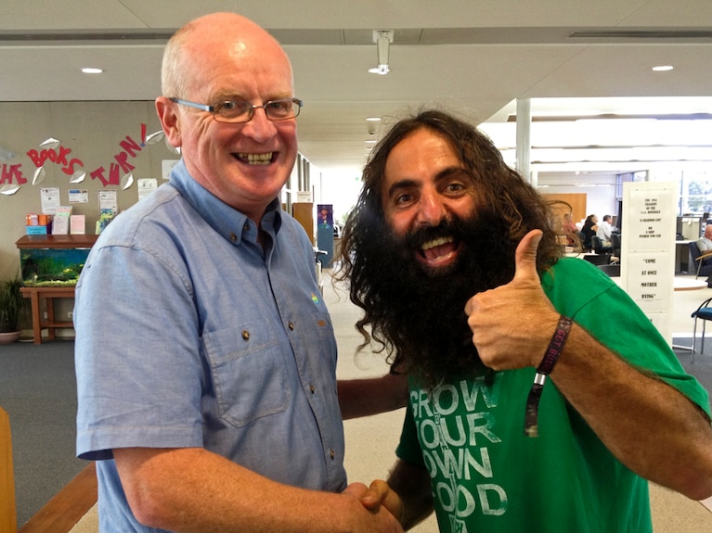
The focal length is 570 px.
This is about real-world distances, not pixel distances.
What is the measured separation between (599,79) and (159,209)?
5.87 m

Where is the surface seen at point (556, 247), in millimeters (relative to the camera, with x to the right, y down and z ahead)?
(497, -46, 1406)

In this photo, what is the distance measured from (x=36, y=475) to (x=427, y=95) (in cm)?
529

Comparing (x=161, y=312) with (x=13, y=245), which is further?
(x=13, y=245)

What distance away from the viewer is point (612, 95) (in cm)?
678

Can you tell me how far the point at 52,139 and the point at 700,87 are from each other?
8071mm

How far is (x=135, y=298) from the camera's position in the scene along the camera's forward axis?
40.0 inches

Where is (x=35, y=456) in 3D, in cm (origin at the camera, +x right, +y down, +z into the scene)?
(-233, 138, 422)

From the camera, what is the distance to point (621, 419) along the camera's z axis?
101 centimetres

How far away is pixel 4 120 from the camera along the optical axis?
786cm

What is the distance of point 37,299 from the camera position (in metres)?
7.68

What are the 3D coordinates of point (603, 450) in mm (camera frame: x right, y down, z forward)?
(515, 384, 1177)

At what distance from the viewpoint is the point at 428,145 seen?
154 centimetres

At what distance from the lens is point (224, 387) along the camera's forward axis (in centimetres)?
112

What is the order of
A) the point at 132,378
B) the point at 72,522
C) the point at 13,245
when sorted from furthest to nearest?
the point at 13,245 → the point at 72,522 → the point at 132,378

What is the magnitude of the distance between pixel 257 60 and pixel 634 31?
4239 mm

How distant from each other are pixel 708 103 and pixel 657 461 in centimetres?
1003

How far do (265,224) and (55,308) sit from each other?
7.85 meters

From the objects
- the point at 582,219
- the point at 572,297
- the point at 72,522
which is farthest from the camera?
the point at 582,219

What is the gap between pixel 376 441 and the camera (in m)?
4.33

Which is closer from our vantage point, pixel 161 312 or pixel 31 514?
pixel 161 312

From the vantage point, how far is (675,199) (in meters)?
5.40

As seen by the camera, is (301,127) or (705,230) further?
(705,230)
